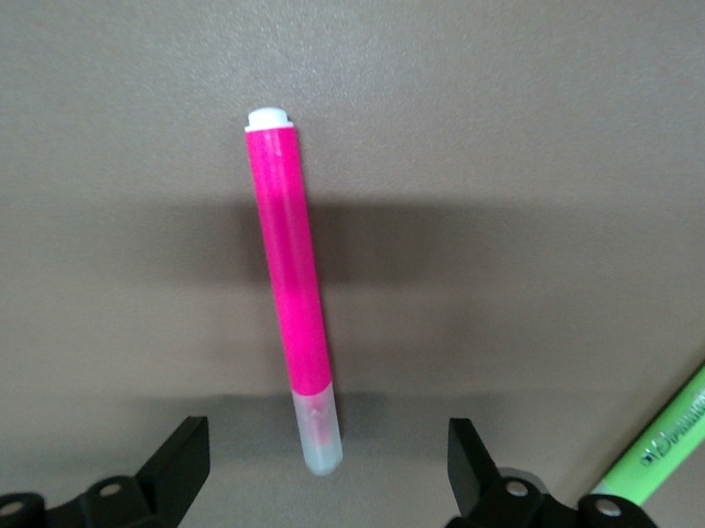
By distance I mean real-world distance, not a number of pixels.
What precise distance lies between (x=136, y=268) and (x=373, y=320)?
8.6cm

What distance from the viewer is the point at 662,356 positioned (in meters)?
0.17

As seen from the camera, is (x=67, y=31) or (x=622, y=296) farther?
(x=622, y=296)

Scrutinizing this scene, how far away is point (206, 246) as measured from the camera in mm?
147

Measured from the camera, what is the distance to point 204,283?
5.95 inches

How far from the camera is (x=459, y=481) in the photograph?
0.431 feet

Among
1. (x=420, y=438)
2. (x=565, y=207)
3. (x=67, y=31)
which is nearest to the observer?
(x=67, y=31)

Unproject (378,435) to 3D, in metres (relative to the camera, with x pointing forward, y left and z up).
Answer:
(0.174, -0.009, -0.068)

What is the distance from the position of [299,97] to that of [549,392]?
0.15 m

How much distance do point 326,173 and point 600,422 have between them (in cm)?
15.5

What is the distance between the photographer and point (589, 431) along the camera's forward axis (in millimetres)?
181

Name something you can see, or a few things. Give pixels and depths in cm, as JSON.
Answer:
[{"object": "pink marker", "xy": [292, 298], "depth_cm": 14.3}]

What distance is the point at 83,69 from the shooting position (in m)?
0.13

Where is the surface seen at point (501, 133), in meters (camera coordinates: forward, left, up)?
(0.143, -0.049, 0.046)

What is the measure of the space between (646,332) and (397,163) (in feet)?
0.40

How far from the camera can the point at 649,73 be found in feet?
0.46

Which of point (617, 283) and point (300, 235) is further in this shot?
point (617, 283)

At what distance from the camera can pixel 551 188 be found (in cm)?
15.0
